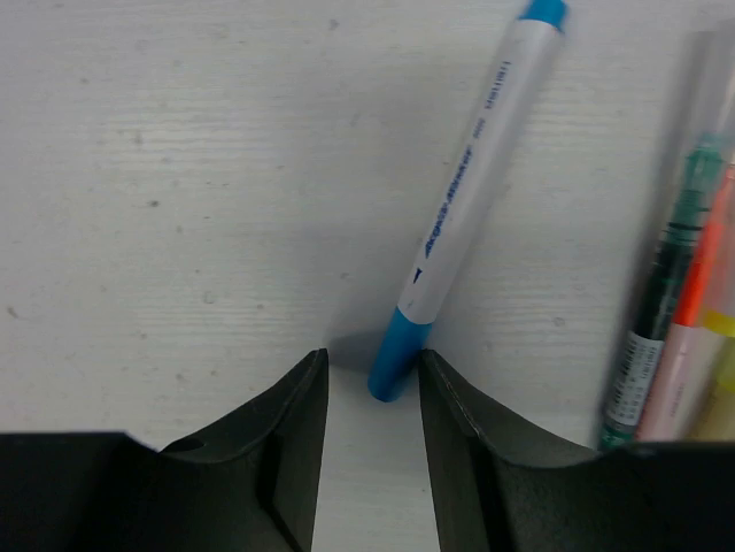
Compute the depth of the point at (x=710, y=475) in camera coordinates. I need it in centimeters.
3.2 centimeters
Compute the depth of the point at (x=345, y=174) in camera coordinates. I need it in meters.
0.135 meters
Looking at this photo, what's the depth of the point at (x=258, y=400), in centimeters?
9.7 centimeters
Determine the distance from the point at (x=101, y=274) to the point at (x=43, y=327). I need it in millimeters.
34 millimeters
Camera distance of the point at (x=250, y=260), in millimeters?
147 millimeters
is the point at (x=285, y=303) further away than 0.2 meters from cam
no
